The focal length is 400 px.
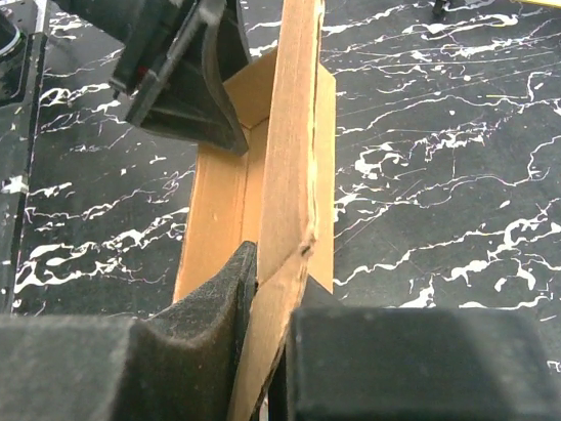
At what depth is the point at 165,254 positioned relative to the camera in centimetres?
33.7

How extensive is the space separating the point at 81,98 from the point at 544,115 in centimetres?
47.1

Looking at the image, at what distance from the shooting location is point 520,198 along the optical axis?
32.0 centimetres

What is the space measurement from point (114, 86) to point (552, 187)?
1.103ft

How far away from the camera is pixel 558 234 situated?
302 mm

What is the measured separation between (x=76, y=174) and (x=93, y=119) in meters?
0.071

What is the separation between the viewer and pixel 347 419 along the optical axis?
0.105ft

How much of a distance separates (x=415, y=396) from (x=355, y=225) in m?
0.302

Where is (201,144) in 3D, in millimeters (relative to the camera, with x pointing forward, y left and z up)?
(305, 60, 50)

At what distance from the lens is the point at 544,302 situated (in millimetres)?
280

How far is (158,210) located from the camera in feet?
1.180

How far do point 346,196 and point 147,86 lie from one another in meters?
0.183

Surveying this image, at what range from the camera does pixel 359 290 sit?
0.302m

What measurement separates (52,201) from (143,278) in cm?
13.2

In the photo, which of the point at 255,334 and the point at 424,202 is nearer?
the point at 255,334

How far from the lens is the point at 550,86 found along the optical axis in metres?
0.371

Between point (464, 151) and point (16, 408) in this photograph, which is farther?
point (464, 151)

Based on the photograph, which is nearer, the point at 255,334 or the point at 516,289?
the point at 255,334

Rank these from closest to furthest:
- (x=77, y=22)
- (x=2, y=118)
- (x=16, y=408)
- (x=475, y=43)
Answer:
(x=16, y=408), (x=475, y=43), (x=2, y=118), (x=77, y=22)

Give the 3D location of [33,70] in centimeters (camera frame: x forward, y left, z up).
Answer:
(48.1, 29.7, 16.9)

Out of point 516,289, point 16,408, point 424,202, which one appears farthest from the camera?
point 424,202

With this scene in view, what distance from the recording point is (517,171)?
33.3 cm

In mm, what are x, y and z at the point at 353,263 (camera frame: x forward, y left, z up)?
(313, -57, -41)
